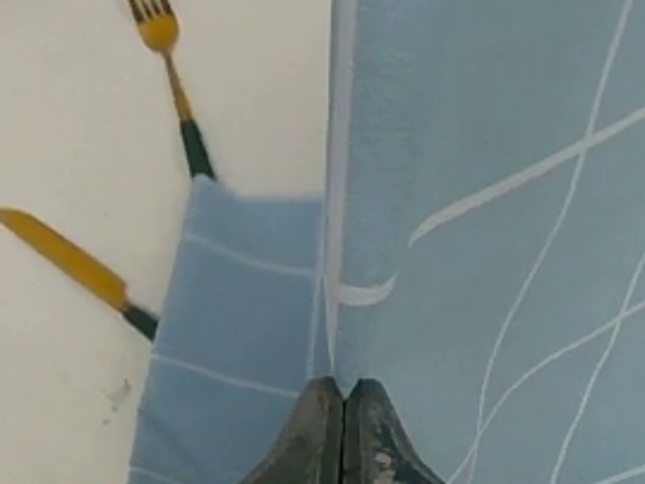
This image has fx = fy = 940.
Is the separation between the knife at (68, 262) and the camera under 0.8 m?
Yes.
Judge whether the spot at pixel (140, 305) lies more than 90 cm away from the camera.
No.
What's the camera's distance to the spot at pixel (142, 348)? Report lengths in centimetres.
The depth of the spot at pixel (142, 348) is 54 cm.
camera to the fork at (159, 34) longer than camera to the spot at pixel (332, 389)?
Yes.
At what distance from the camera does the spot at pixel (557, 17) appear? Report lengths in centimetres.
The depth of the spot at pixel (557, 17) is 18 cm.
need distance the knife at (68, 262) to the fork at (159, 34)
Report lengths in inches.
The straight-line distance between the knife at (68, 262) and the fork at (159, 34) is 6 in.
